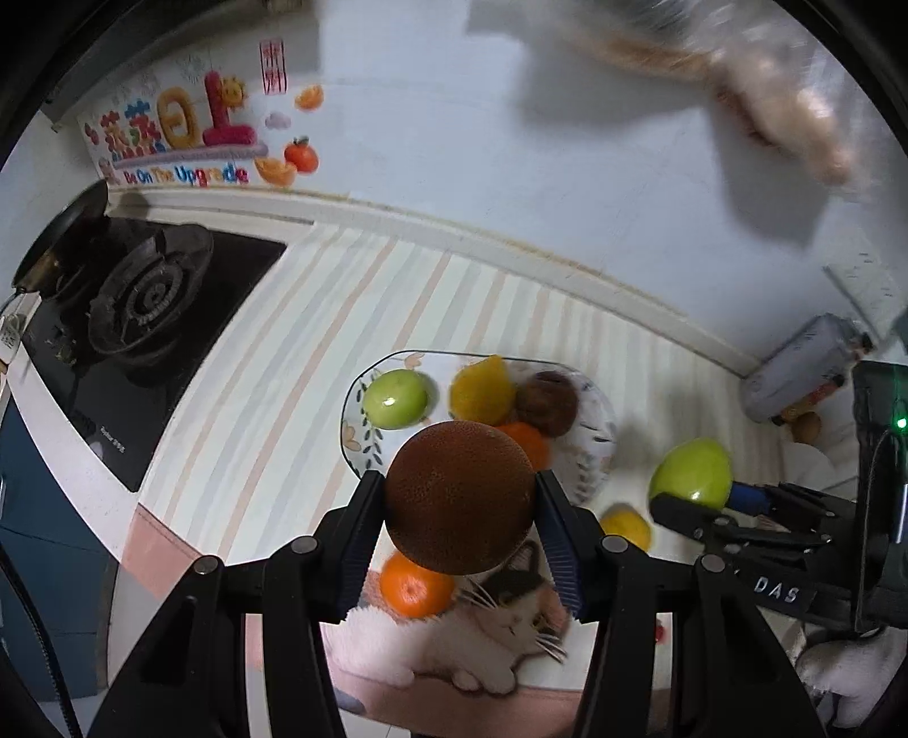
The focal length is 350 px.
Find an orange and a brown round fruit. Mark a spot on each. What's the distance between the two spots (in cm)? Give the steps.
Orange: pixel (414, 590), depth ≈ 23.8 cm
Brown round fruit: pixel (458, 485), depth ≈ 9.6 cm
Offset across the image ≈ 13.6 cm
Depth offset = 23.8 - 9.6 = 14.2 cm
Straight-line distance = √(offset across the image² + depth offset²) = √(13.6² + 14.2²) = 19.7 cm
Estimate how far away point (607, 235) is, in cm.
36.7
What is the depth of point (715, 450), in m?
0.162
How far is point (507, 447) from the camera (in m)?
0.107
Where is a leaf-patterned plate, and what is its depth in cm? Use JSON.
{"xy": [581, 455], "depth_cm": 34.5}
